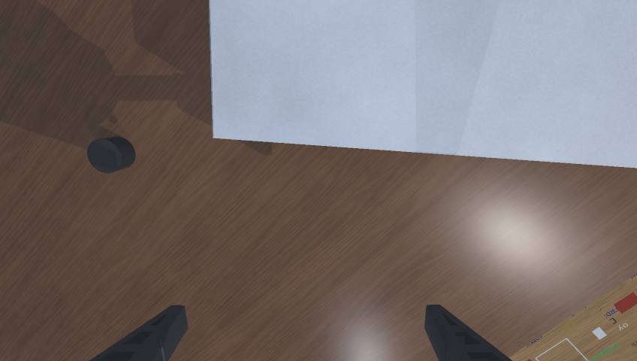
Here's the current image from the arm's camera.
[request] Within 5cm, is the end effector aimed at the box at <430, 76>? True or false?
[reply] False
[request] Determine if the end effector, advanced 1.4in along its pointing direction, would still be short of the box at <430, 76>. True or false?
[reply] False
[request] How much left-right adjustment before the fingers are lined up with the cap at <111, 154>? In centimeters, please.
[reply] Left by 14.9cm
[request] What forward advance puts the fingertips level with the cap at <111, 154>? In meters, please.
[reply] 0.101m
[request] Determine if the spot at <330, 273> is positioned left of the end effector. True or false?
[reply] False
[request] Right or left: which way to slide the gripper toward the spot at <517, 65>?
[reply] Right
